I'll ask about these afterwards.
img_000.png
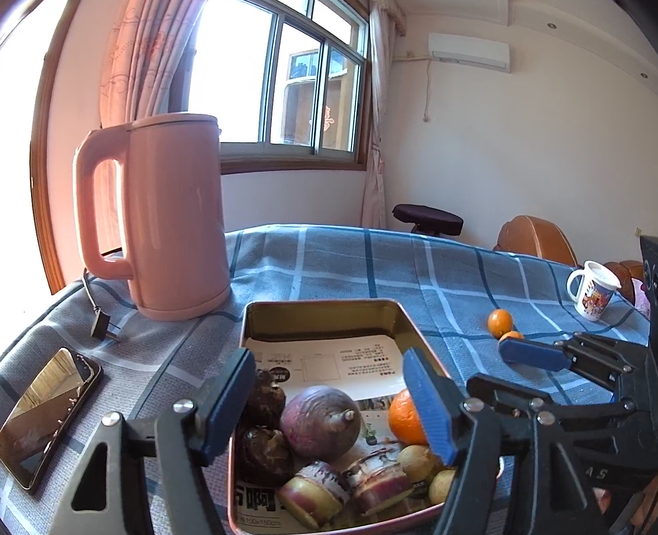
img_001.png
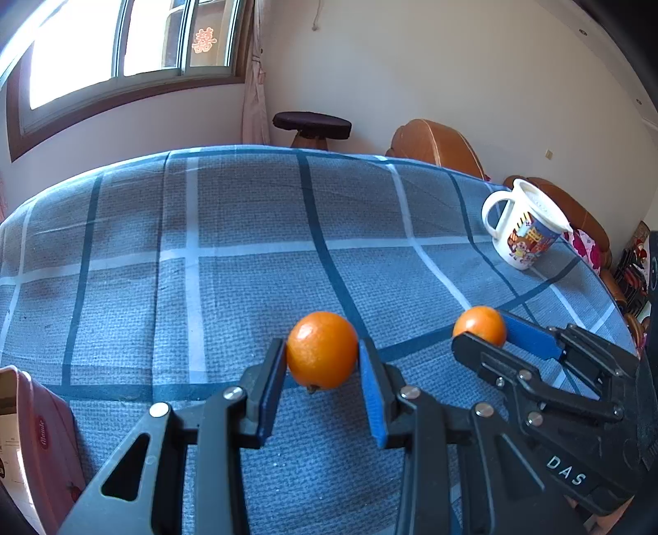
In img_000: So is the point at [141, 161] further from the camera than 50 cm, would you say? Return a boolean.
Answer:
False
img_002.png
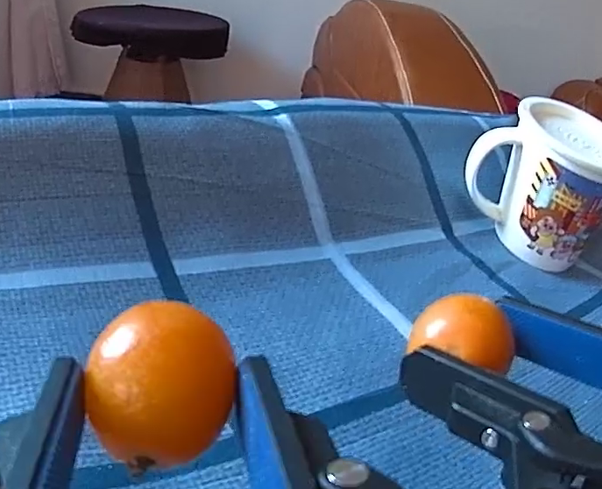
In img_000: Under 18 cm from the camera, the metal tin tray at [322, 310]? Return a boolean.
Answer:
False
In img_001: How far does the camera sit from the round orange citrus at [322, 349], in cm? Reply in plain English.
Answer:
Its depth is about 11.1 cm.
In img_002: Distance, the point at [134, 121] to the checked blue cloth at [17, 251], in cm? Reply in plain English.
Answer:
Roughly 10.4 cm in a straight line.
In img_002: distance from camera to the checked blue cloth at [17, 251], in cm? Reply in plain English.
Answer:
Looks like 22.8 cm.
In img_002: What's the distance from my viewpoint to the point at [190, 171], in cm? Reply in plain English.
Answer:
The point at [190, 171] sits about 29.4 cm away.
